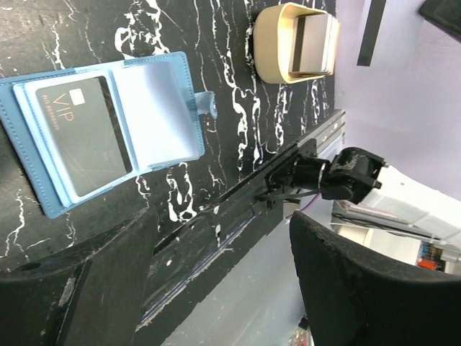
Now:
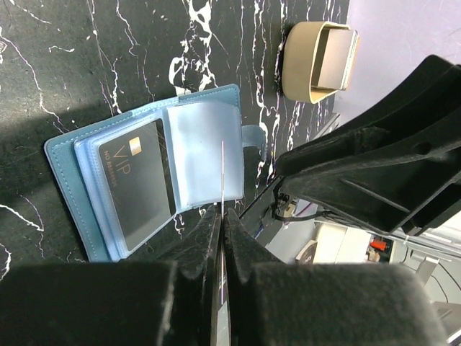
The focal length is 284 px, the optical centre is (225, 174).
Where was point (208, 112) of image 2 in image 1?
[154, 76]
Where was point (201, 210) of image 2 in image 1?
[169, 179]
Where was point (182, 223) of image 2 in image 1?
[147, 188]
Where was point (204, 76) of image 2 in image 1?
[157, 48]
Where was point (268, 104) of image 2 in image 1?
[241, 86]
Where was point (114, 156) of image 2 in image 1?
[53, 102]
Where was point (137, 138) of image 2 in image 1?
[78, 90]
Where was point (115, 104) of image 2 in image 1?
[58, 61]
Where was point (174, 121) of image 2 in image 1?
[120, 81]
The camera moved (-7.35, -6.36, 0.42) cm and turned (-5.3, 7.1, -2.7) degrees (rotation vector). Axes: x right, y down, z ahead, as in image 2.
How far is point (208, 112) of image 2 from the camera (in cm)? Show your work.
Match in image 1: (154, 76)
Lens distortion: small
Without the rotation = (154, 76) rotated by (5.3, -7.1, 2.7) degrees = (117, 36)
Disparity in x = 117 - 208 = -91 px
Pixels from centre = 117 - 225 = -108 px
Depth = (focal length * move right - pixels from centre * move ahead) / disparity = (284 * (-7.35) - (-108) * 0.42) / (-91) = (-2087.4 - (-45.36)) / (-91) = -2042.04 / (-91) = 22.4 cm
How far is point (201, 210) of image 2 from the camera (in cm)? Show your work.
Match in image 1: (169, 179)
Lens distortion: small
Without the rotation = (169, 179) rotated by (5.3, -7.1, 2.7) degrees = (132, 149)
Disparity in x = 132 - 201 = -69 px
Pixels from centre = 132 - 225 = -93 px
Depth = (focal length * move right - pixels from centre * move ahead) / disparity = (284 * (-7.35) - (-93) * 0.42) / (-69) = (-2087.4 - (-39.06)) / (-69) = -2048.34 / (-69) = 29.7 cm
